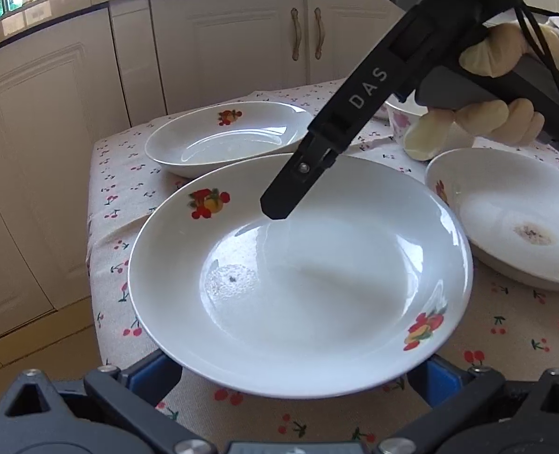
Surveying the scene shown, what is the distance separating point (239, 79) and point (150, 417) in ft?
2.74

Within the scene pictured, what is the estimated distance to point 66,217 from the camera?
72.7 centimetres

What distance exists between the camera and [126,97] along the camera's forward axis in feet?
2.23

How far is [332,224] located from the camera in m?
0.21

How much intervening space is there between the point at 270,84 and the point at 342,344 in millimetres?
811

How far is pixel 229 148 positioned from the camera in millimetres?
389

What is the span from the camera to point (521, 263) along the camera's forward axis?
0.20 metres

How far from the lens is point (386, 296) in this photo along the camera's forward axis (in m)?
0.17

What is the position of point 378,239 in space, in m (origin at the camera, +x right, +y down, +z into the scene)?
(0.057, 0.006, 0.193)

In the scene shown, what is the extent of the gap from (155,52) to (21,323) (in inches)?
31.26

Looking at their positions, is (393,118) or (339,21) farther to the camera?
(339,21)

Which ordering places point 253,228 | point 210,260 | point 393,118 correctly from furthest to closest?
point 393,118, point 253,228, point 210,260

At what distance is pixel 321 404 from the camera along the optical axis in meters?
0.14

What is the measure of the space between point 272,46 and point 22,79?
58.5cm

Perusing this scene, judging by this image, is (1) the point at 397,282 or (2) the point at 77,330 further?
(2) the point at 77,330

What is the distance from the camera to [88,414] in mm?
78

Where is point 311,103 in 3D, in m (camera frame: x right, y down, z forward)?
(0.048, -0.191, 0.513)

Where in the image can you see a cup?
(411, 123)
